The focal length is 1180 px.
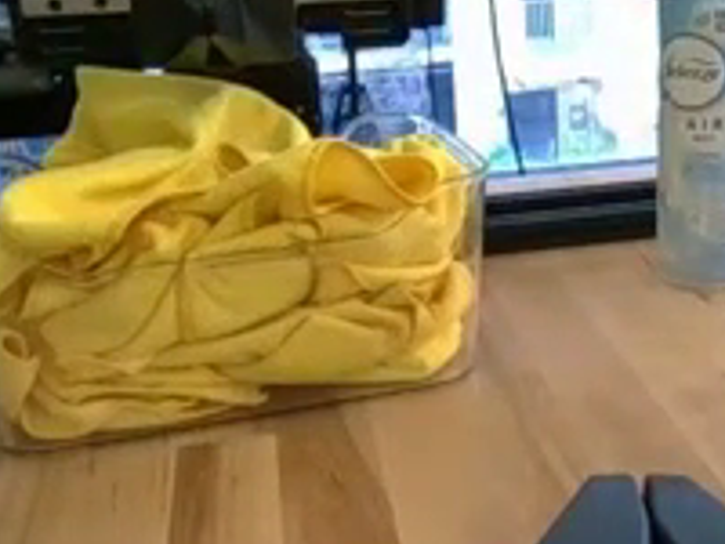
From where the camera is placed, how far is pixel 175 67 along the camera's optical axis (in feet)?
1.80

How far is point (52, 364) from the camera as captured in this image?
0.54m

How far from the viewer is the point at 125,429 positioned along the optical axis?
0.56m

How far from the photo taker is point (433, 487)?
49.5cm

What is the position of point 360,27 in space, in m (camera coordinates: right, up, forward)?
(0.002, 0.118, 0.583)

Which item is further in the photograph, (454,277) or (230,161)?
(454,277)

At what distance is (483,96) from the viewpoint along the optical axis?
10.932 ft

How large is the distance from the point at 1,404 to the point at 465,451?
0.21 meters

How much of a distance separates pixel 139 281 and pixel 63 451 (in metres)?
0.10

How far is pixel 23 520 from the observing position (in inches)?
19.70

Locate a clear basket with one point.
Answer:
(219,382)

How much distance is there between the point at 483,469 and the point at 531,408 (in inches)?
2.53

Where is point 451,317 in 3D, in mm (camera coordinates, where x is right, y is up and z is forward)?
(45, -22, 575)

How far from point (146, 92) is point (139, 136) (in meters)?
0.02

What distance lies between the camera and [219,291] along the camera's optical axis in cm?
52.8

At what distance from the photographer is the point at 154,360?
1.794 feet
